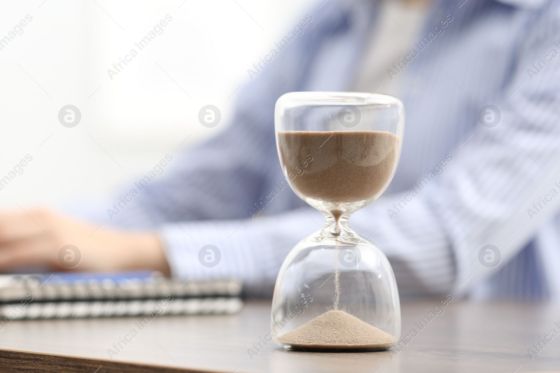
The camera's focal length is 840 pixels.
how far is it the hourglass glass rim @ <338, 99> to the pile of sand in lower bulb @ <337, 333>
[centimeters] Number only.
11
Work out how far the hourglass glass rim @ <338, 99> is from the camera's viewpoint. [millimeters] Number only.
402
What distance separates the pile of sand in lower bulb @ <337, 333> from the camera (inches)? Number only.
16
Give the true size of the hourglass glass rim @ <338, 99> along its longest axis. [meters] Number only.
0.06
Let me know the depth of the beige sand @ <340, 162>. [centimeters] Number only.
40
